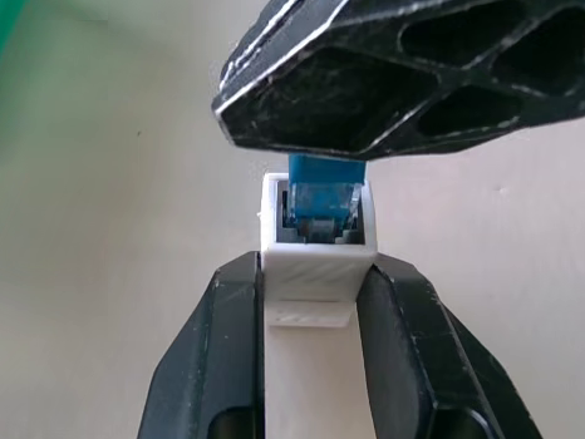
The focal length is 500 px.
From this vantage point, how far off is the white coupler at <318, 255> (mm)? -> 87 mm
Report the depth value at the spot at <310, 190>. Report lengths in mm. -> 82 mm
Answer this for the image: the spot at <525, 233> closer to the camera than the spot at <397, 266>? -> no
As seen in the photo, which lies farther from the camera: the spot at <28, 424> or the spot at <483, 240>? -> the spot at <483, 240>
